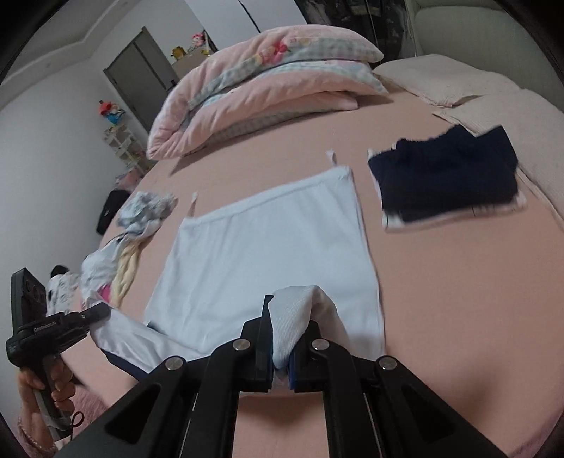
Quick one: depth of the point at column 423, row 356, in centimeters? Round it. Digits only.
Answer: 16
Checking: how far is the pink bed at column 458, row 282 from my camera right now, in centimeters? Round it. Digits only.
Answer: 18
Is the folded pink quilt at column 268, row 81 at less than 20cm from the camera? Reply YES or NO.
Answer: NO.
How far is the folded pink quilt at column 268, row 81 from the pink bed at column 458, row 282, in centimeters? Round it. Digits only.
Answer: 66
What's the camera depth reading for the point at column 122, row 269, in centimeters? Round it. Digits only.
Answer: 44
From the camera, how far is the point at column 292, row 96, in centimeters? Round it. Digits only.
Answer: 52
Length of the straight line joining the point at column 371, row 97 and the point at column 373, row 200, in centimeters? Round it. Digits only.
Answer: 52
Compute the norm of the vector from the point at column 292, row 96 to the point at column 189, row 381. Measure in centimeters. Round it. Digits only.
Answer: 67
